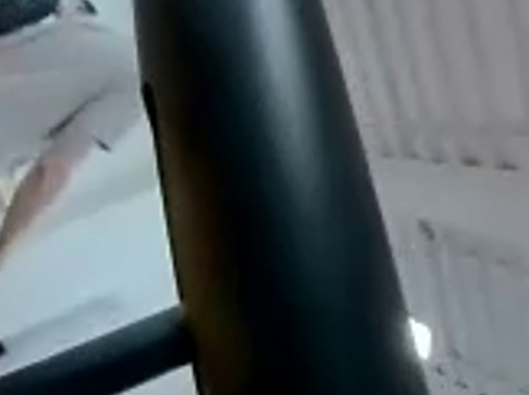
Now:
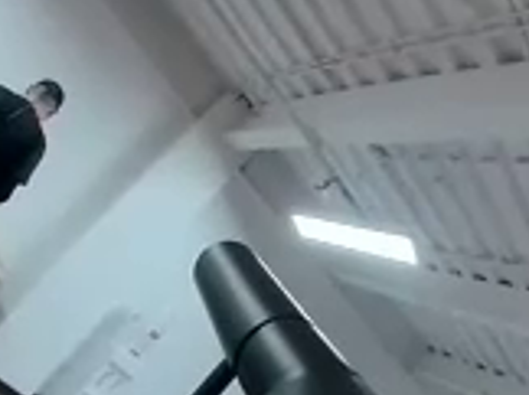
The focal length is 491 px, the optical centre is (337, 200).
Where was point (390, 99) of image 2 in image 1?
[456, 182]
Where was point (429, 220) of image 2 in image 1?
[453, 320]
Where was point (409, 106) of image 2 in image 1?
[474, 194]
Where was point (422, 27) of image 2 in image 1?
[514, 117]
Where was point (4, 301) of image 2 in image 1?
[8, 239]
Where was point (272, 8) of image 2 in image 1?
[372, 57]
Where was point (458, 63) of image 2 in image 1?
out of view
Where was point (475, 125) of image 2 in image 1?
out of view
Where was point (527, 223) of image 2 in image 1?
out of view
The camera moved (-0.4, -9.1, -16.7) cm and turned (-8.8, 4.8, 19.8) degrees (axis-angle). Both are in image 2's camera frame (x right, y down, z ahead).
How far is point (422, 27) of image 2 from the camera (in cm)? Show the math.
Match in image 1: (514, 117)
Lens distortion: too large to triangulate
Depth ≈ 238.3 cm
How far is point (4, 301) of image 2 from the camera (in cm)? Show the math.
Match in image 1: (8, 239)
Lens distortion: too large to triangulate
Depth ≈ 318.0 cm
